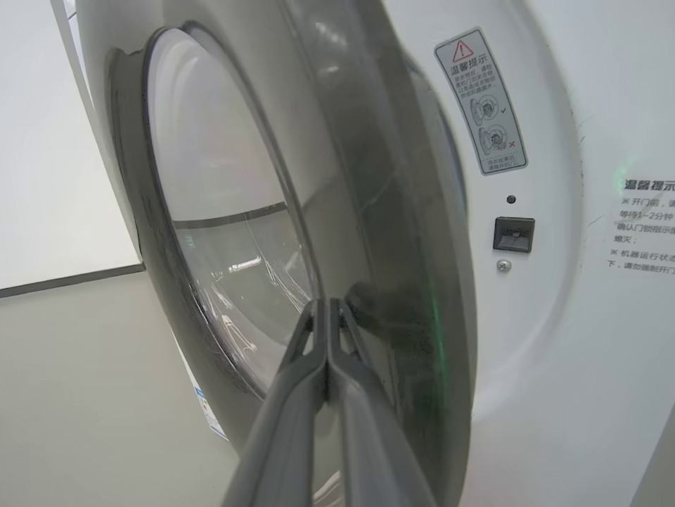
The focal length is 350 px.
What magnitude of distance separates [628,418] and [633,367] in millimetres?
39

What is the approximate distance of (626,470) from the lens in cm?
22.5

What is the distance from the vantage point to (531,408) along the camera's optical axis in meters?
0.25

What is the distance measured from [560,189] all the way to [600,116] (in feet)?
0.14

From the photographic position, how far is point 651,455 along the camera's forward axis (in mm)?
212

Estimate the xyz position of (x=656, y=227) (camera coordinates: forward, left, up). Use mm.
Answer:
(176, -157, 13)

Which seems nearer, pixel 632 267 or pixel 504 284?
pixel 632 267

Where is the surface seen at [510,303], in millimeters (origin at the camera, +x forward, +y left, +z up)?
(249, -121, -36)

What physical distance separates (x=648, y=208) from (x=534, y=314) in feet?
0.30

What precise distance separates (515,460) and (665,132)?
0.819 feet

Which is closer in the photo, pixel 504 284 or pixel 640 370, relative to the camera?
pixel 640 370

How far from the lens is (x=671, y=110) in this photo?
0.530ft

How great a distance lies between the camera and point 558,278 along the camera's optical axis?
223 millimetres

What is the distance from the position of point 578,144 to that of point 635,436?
185 millimetres

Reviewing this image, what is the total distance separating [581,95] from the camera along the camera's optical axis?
0.19 meters

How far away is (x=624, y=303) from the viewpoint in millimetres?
196

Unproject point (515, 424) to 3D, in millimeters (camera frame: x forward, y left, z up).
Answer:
(264, -137, -133)

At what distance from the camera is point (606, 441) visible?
0.23m

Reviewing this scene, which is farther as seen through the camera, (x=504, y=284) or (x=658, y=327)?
(x=504, y=284)

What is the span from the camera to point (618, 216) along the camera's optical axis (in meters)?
0.19

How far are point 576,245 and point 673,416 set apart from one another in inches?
4.50
